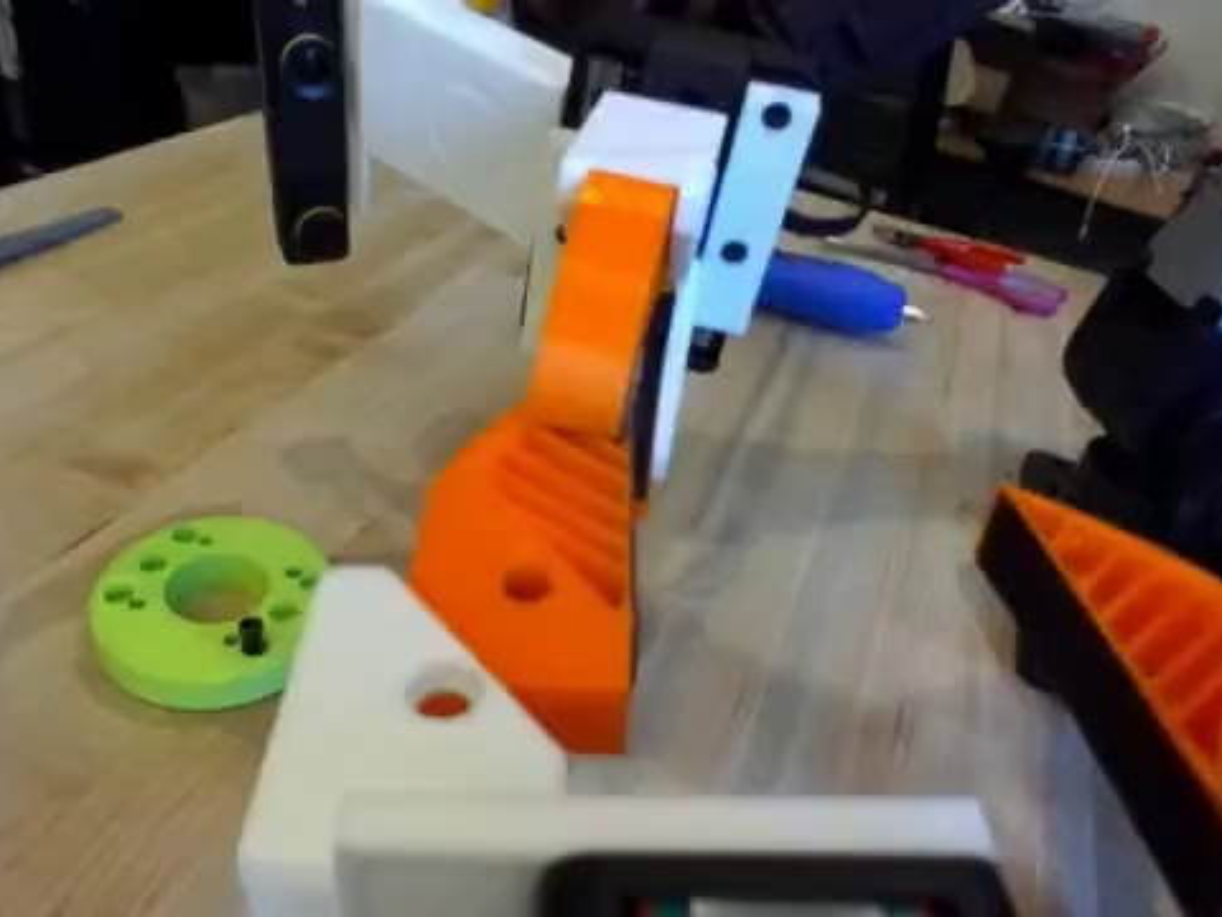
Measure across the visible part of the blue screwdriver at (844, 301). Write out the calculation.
Actual span ~ 4.7 cm
Edge pixels: (836, 332), (855, 266)
Span in pixels = sqrt((855 - 836)**2 + (332 - 266)**2) = 69 px
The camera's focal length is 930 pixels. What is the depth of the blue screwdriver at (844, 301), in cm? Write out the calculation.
Depth = focal length * actual span / span in pixels = 930 * 4.7 / 69 = 63.3 cm
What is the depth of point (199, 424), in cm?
46.7
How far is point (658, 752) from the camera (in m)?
0.347
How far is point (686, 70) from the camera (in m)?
0.233
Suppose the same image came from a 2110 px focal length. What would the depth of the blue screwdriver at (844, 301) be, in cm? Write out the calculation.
Depth = focal length * actual span / span in pixels = 2110 * 4.7 / 69 = 143.7 cm
